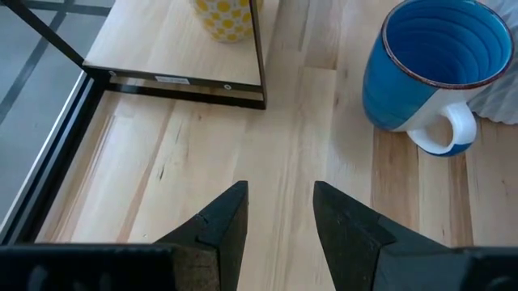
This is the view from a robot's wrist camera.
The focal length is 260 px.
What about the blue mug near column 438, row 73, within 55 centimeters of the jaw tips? Yes.
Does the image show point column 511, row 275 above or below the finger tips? Below.
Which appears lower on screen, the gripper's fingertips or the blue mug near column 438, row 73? The gripper's fingertips.
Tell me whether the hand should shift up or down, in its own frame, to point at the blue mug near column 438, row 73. Up.
